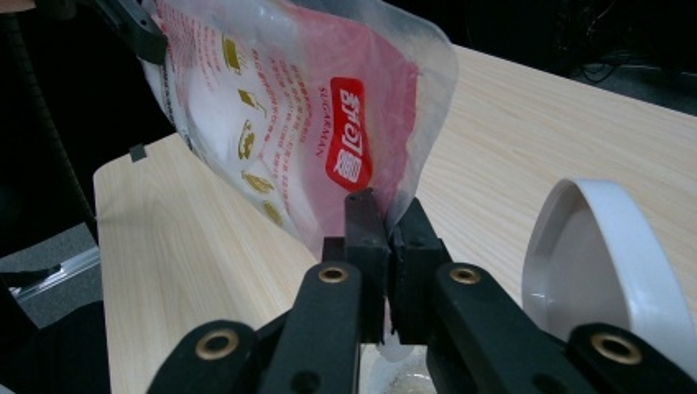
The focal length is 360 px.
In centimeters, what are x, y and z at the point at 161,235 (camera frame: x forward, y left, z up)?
(39.0, 20.4, -4.3)

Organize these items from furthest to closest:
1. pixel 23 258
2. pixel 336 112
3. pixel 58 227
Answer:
1. pixel 23 258
2. pixel 58 227
3. pixel 336 112

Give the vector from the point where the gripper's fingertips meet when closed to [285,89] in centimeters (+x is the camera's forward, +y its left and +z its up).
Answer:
(2.8, 3.4, 4.9)

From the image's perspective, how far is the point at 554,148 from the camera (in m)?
0.38

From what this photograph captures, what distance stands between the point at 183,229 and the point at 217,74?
269 millimetres

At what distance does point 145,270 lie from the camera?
357 mm

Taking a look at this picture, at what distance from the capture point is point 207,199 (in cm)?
42.1

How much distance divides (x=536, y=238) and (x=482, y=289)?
0.10 metres

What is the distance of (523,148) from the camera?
15.24 inches

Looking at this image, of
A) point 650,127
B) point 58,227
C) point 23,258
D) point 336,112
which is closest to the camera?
point 336,112

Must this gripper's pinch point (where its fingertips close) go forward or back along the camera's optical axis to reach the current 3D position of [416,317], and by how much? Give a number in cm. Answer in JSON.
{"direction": "back", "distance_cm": 3.2}

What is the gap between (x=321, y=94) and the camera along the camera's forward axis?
0.409ft

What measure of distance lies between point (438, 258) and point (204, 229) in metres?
0.35

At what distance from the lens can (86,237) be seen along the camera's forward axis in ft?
4.41

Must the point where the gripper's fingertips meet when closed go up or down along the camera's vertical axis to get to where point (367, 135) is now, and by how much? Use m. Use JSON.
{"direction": "up", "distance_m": 0.026}

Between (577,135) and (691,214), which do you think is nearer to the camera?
(691,214)

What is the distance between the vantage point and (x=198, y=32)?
16.3 centimetres

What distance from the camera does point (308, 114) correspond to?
138 mm

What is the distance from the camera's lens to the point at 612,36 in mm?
1602

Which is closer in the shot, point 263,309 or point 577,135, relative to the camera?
point 263,309

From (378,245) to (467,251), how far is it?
249 millimetres

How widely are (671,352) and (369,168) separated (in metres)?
0.09

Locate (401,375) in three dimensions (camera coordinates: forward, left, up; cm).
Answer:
(24.1, -3.7, -12.1)

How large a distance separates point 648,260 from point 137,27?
21.9cm

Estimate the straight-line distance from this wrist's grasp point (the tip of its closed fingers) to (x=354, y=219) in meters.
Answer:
0.02

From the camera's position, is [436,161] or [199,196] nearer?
[436,161]

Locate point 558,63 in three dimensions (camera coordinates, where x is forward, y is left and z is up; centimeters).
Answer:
(149.4, -88.5, 56.3)
